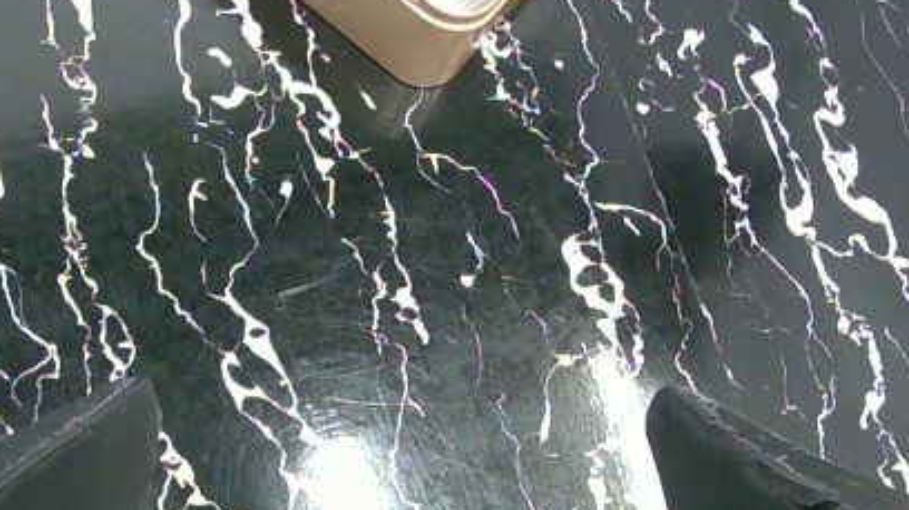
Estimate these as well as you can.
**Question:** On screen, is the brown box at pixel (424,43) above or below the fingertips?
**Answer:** Above.

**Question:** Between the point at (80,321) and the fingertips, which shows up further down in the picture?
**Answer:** The fingertips.

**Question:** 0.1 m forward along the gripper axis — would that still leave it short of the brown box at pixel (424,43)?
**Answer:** Yep.

